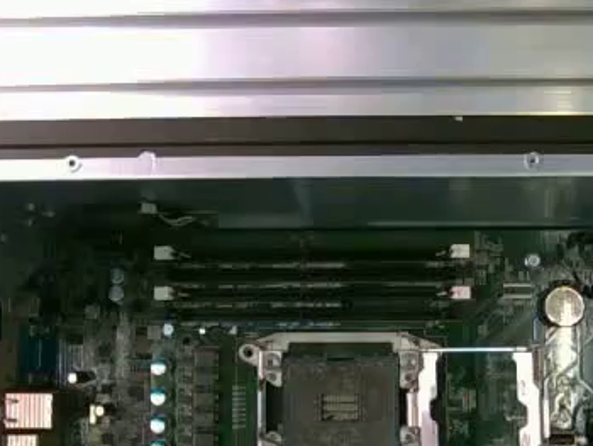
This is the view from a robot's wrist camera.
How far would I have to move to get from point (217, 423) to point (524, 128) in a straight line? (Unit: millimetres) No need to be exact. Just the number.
215

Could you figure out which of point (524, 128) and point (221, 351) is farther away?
point (221, 351)

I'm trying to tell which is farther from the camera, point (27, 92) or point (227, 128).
point (27, 92)

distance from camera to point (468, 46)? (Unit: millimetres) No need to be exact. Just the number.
380

